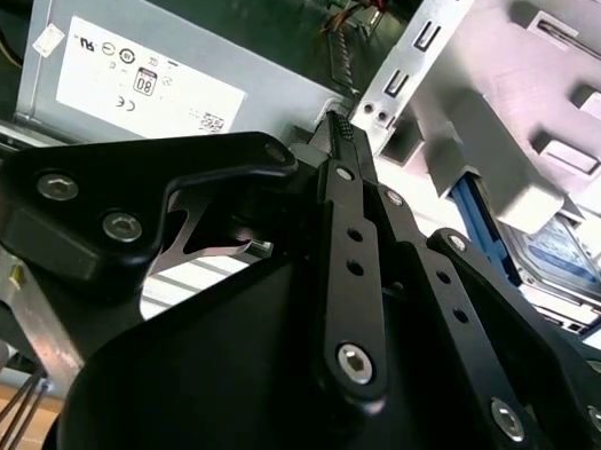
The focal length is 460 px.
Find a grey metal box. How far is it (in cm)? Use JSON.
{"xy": [179, 44], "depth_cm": 19.2}
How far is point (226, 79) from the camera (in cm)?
20.0
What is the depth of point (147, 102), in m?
0.207
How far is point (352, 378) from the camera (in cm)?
6.3
